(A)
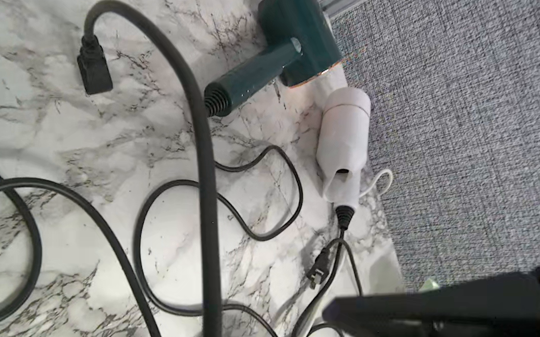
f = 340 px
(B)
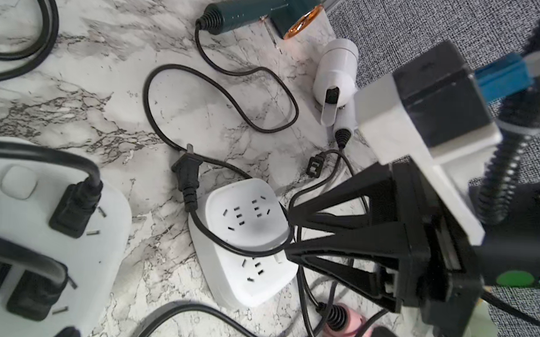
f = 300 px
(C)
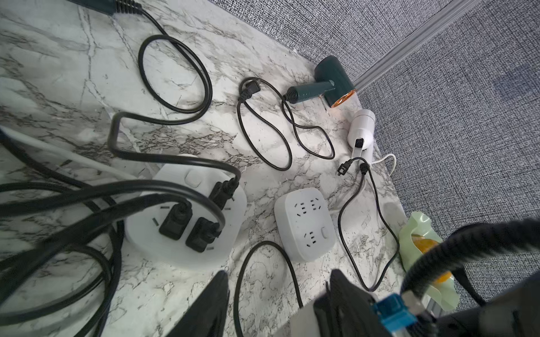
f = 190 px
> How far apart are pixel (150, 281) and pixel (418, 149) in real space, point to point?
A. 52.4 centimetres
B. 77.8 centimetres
B
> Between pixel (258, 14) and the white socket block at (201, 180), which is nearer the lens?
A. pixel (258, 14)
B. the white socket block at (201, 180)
B
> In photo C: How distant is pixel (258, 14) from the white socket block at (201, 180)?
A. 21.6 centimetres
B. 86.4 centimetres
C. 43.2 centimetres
C
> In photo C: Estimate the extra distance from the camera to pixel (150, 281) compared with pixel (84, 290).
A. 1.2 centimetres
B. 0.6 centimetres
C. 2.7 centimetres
C
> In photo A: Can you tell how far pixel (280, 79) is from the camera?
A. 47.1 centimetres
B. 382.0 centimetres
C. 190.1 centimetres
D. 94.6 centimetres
A
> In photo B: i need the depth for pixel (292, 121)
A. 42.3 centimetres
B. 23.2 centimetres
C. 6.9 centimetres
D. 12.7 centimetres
A
